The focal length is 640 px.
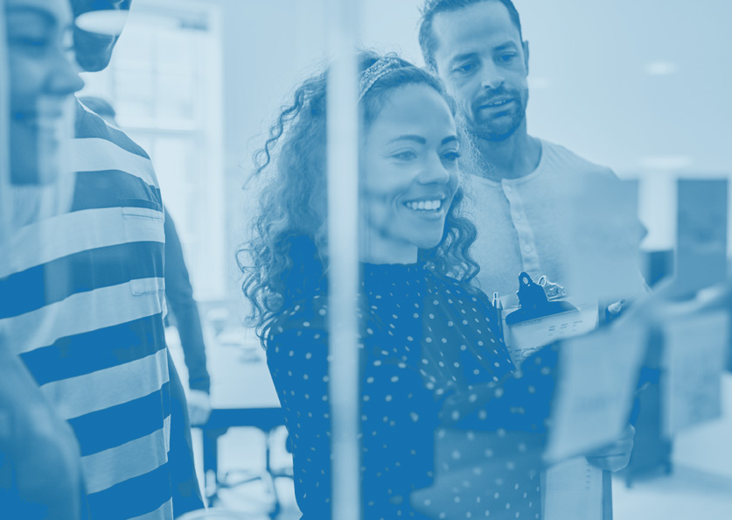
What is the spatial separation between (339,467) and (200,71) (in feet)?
1.92

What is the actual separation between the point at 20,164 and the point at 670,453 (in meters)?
0.91

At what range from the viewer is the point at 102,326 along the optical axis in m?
0.65

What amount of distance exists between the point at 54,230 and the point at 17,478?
0.81ft

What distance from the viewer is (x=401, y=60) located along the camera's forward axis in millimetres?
795

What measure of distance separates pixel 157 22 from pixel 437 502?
65 cm

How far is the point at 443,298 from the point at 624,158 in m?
0.31

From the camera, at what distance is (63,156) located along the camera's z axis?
64 cm

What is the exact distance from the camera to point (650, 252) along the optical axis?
2.67 feet

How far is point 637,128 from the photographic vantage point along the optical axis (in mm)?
870

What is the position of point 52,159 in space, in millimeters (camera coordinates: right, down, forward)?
(-311, -99, 632)

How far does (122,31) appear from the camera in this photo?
691mm

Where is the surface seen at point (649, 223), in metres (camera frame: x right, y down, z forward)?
(0.36, -0.05, 0.81)

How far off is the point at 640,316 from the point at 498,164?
10.4 inches

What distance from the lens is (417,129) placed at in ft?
2.50

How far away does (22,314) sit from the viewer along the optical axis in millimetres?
622

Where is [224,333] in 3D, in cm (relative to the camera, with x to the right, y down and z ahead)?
(-18, 9, 81)

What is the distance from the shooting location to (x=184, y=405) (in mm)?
750

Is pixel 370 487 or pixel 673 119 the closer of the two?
pixel 370 487
